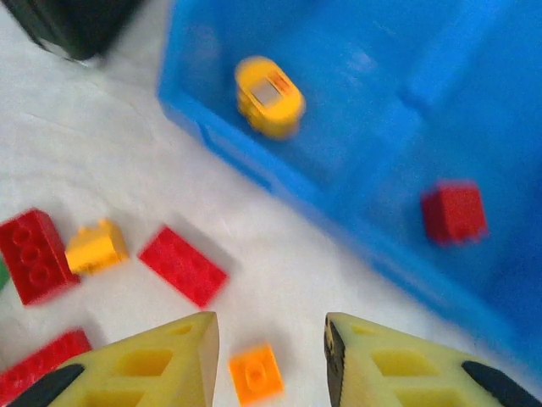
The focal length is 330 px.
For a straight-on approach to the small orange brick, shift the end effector 0.9 centimetres left and 12.9 centimetres down.
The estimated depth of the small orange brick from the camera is 22.4 centimetres.
